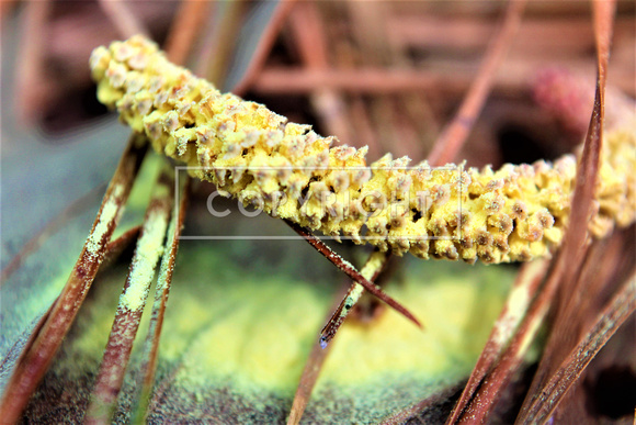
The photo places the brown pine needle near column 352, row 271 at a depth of 2.2 inches.
